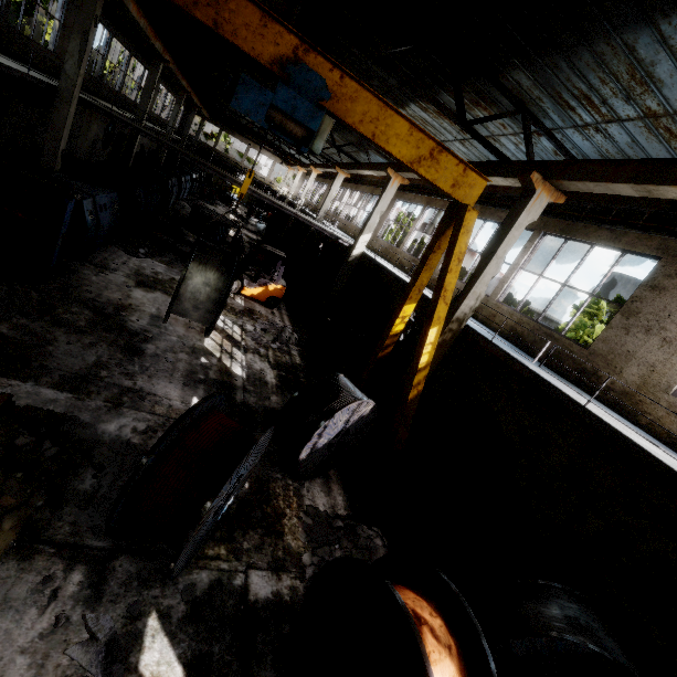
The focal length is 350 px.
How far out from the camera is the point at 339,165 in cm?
2540

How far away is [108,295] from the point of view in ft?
32.0

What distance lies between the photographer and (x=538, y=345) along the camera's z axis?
10.3 meters

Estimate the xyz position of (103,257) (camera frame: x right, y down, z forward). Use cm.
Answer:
(-789, -270, 1171)

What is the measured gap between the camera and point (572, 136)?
30.9ft

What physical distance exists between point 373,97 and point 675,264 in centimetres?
768

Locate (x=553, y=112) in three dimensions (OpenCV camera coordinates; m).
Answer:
(5.39, -5.68, 8.88)

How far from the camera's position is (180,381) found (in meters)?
8.01

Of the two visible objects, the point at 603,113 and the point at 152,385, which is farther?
the point at 603,113

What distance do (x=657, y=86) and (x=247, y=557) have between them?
10722 mm

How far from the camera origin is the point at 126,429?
610 centimetres

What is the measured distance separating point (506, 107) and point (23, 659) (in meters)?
13.8

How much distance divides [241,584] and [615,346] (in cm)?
937

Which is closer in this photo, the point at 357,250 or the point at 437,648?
the point at 437,648

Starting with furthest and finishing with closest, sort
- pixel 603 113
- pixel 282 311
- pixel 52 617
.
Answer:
pixel 282 311 > pixel 603 113 > pixel 52 617

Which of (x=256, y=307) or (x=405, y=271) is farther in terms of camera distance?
(x=405, y=271)

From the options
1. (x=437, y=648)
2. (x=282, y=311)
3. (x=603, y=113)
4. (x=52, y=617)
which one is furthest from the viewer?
(x=282, y=311)

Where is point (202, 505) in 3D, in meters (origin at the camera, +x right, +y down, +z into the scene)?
(-1.50, 1.84, 3.89)

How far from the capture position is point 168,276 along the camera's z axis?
1312 cm

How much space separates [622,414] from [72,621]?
33.3 feet

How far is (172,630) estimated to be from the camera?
158 inches

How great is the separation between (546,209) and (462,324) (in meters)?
5.75

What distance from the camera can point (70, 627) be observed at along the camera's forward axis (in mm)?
3600
